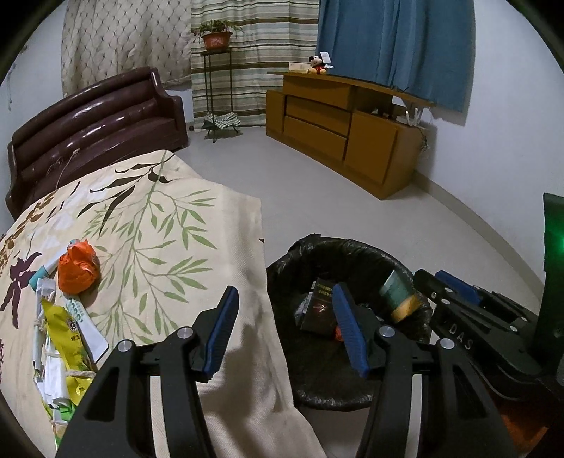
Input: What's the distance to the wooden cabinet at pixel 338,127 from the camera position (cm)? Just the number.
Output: 126.1
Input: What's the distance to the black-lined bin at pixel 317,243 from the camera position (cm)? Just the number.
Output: 33.1
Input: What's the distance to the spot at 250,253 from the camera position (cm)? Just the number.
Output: 19.8
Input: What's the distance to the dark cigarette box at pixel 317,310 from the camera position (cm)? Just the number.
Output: 32.1
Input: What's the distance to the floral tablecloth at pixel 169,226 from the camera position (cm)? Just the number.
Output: 18.7
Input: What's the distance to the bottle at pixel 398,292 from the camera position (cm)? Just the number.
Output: 28.8
